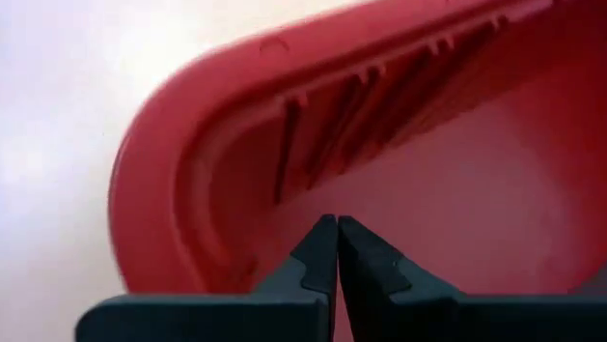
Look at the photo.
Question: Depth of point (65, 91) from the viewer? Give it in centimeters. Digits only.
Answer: 32.5

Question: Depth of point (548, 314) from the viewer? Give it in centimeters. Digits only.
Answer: 3.4

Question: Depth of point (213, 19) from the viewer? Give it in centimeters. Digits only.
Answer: 37.4

